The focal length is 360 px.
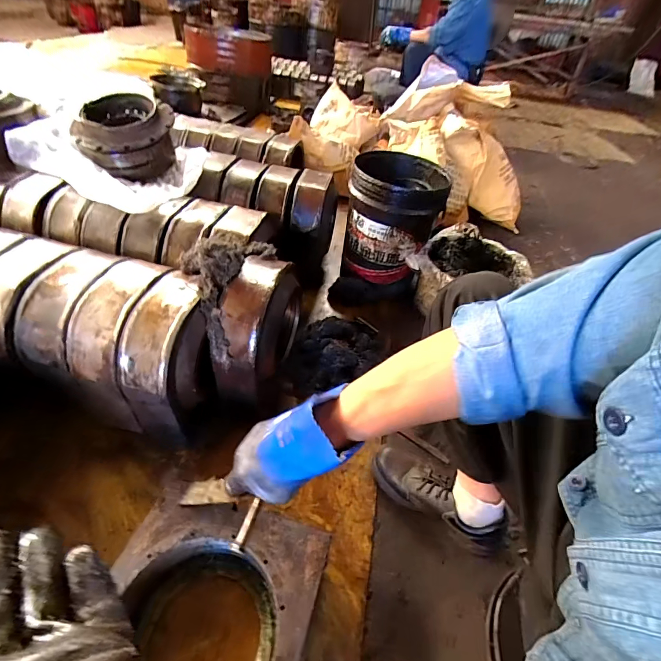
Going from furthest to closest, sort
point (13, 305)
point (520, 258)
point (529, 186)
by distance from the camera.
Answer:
point (529, 186)
point (520, 258)
point (13, 305)

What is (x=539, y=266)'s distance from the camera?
1548 millimetres

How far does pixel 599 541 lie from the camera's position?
0.868ft

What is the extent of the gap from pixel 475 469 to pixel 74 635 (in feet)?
1.85

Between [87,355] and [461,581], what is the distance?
0.78m

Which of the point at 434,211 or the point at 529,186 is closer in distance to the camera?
the point at 434,211

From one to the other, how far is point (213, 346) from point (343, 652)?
1.766 ft

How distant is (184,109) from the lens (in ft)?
5.76

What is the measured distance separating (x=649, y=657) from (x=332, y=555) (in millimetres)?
533

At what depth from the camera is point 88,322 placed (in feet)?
2.02

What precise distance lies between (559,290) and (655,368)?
0.09m

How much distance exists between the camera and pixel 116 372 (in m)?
0.63

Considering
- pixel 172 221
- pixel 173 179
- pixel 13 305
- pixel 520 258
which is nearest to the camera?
pixel 13 305

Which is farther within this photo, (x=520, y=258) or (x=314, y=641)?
(x=520, y=258)

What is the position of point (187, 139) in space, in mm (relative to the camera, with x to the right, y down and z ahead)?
(-516, -689, 1292)

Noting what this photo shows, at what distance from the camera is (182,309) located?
2.075 ft

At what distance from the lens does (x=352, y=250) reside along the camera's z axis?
45.05 inches

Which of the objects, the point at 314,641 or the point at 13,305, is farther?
the point at 13,305

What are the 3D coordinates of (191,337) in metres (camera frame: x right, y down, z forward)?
(-0.247, 0.012, 0.639)

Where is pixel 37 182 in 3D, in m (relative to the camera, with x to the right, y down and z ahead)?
(-0.728, -0.369, 0.893)

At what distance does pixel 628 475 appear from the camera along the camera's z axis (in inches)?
9.45

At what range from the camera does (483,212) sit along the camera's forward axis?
1.66 metres

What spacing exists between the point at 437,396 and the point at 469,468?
0.33m
